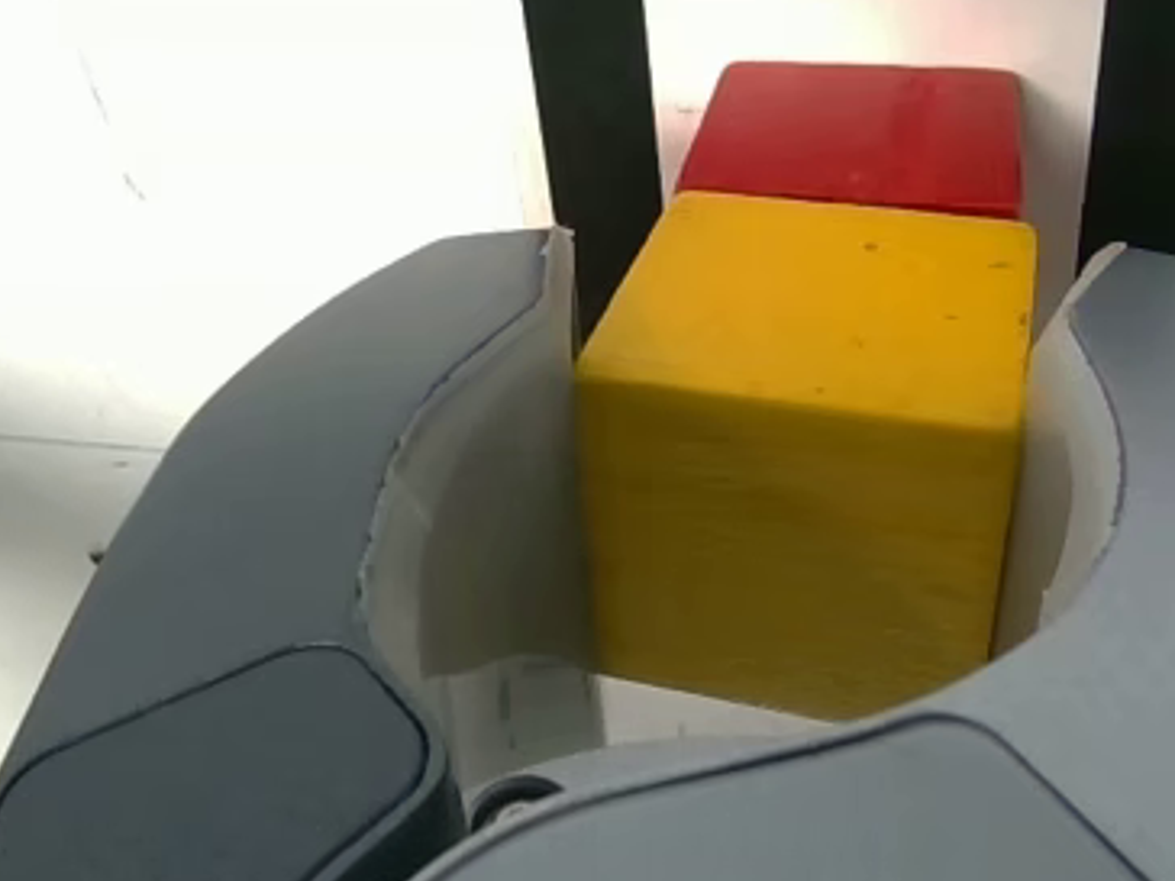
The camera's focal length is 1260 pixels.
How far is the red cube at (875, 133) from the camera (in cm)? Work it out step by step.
True size ≈ 3.9 cm
Edges: (701, 119), (1022, 145)
Size in pixels = √((1022 − 701)² + (145 − 119)²) = 322 px
Depth = focal length × true size ÷ size in pixels = 1260 × 3.9 ÷ 322 = 15.3 cm
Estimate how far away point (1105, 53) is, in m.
0.17
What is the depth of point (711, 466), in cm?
10.9
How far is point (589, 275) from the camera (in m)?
0.21
